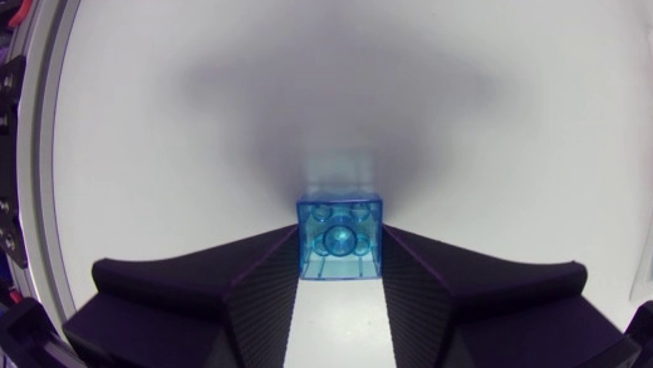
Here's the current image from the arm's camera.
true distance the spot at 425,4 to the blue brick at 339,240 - 0.11 metres
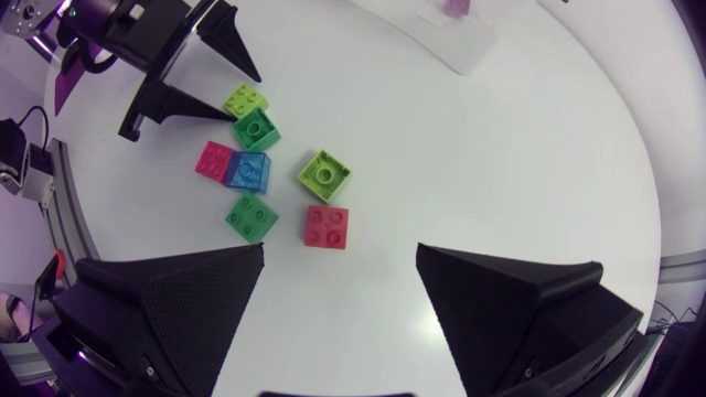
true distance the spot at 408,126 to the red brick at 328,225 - 0.12 metres
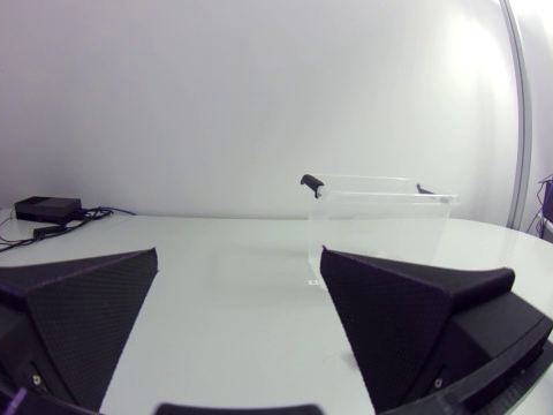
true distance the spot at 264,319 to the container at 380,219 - 0.23 metres
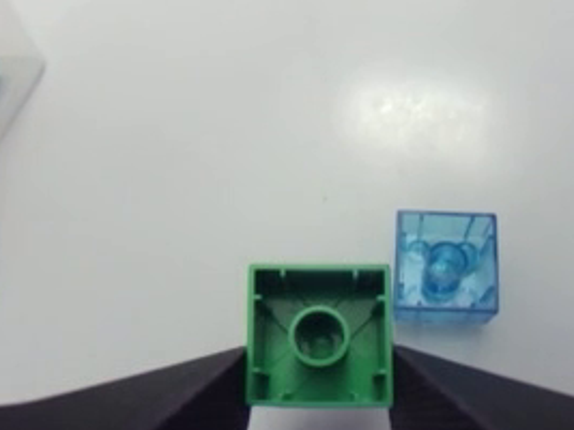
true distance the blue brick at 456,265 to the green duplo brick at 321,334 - 0.06 metres
